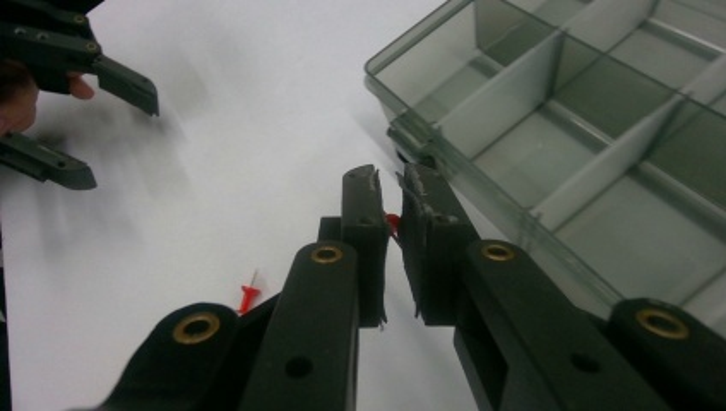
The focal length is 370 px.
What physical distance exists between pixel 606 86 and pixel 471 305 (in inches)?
4.63

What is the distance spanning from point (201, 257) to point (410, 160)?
0.126m

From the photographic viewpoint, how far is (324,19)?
256 mm

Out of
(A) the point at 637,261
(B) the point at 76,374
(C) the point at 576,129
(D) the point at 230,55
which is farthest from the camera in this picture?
(D) the point at 230,55

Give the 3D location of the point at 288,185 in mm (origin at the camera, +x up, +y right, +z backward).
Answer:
(10, -41, -205)

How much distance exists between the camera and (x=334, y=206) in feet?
0.625

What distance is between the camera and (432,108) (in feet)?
0.644

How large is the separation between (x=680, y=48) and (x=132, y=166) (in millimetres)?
316

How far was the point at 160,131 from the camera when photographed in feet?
0.854

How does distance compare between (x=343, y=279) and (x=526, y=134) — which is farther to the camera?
(x=526, y=134)

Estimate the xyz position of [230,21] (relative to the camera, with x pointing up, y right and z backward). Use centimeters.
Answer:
(14.4, -10.3, -29.0)

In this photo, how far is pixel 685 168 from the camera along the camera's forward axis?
0.137 metres

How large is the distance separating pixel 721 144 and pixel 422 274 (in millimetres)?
113

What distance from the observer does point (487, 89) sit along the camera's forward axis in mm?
143

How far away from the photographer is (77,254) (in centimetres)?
23.4

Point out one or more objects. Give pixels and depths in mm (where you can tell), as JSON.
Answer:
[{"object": "table", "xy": [216, 257], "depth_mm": 200}, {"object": "small red pushpin", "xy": [391, 225]}, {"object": "box", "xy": [601, 129], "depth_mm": 161}]

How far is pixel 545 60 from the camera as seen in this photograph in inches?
5.91

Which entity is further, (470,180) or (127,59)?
(127,59)
